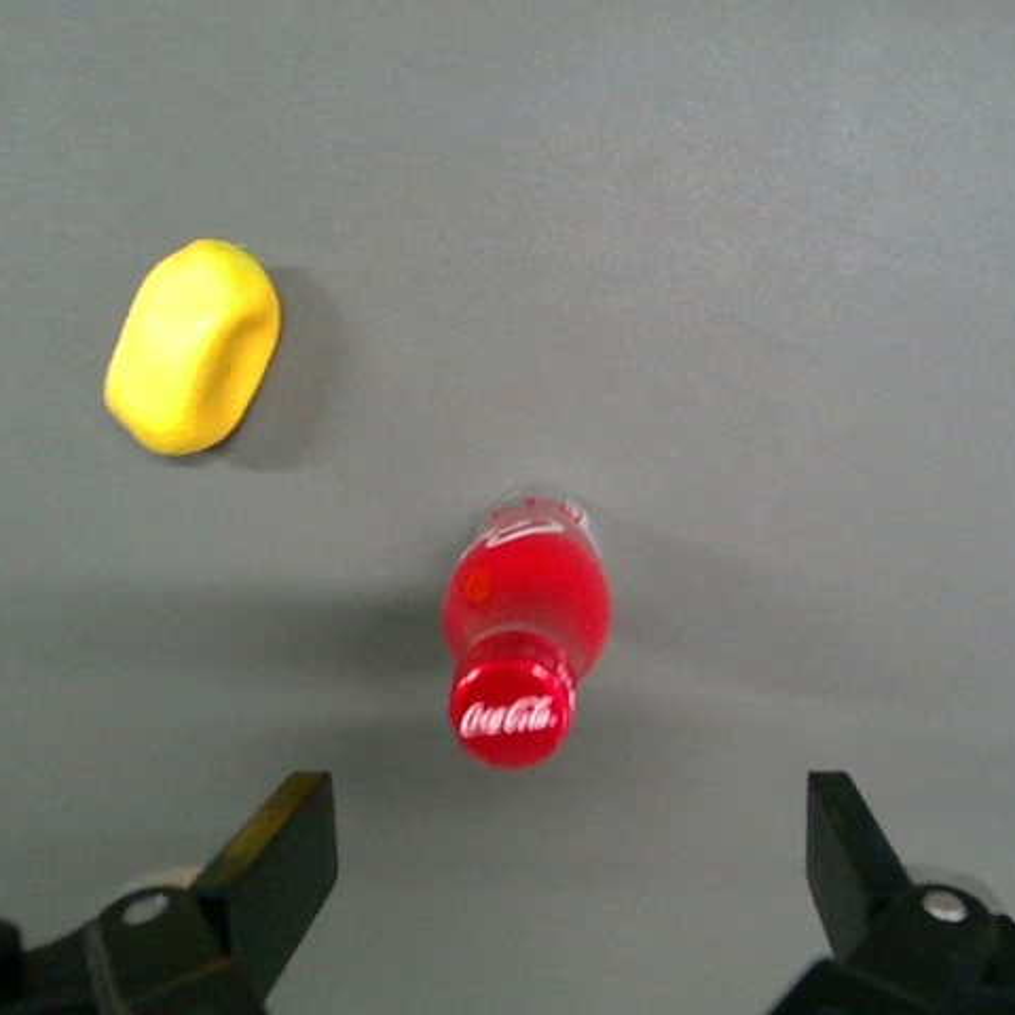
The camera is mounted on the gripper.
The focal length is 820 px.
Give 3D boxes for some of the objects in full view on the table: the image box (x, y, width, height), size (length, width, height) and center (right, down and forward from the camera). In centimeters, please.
red Coca-Cola bottle: [442, 495, 169, 273], [4.5, 3.8, 18.2], [0.7, 2.2, 26.1] cm
yellow lemon: [104, 239, 177, 216], [7.8, 4.3, 4.5], [-11.3, -6.0, 32.3] cm

